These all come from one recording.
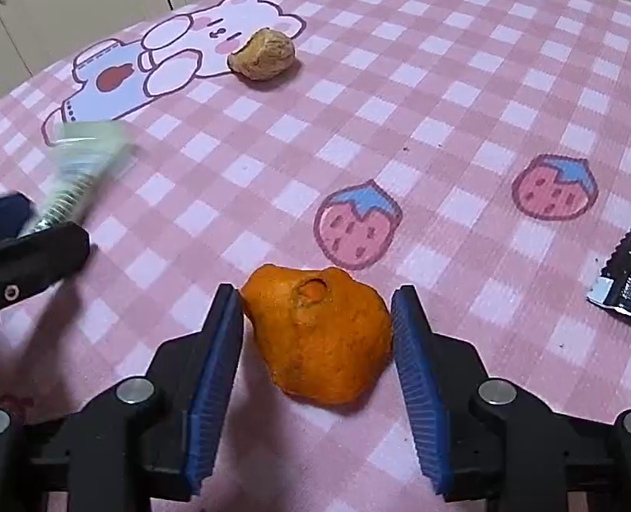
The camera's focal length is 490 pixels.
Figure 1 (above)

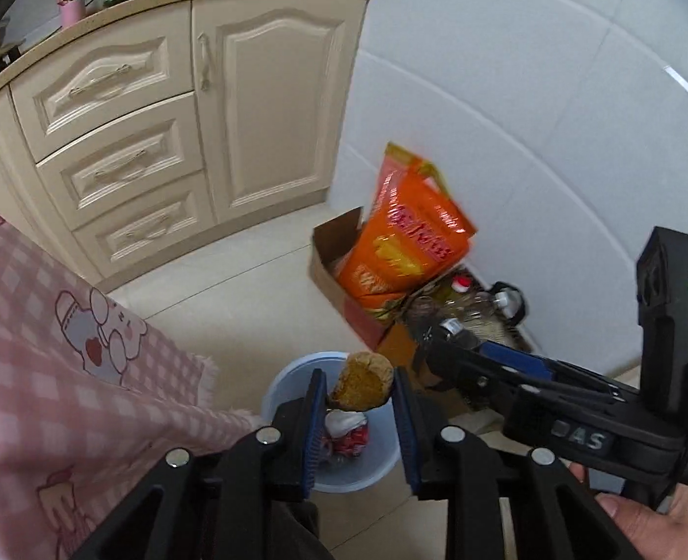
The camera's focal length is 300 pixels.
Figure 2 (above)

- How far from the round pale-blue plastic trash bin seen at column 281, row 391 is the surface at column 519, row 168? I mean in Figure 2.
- 579 millimeters
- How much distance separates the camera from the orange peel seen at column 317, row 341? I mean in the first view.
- 115 millimeters
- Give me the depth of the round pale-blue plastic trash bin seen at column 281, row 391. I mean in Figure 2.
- 494 millimeters
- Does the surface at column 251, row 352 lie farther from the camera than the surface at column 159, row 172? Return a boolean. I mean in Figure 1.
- false
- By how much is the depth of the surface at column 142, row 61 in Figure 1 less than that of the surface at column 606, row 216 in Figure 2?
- 113 millimeters
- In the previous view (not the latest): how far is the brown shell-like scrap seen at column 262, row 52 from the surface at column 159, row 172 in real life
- 64 millimeters
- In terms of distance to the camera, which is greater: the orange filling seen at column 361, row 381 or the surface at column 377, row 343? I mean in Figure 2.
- the surface at column 377, row 343
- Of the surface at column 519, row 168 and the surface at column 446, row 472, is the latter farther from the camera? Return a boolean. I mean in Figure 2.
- false
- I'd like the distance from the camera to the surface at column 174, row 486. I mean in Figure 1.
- 71 millimeters
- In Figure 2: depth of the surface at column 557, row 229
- 425 millimeters
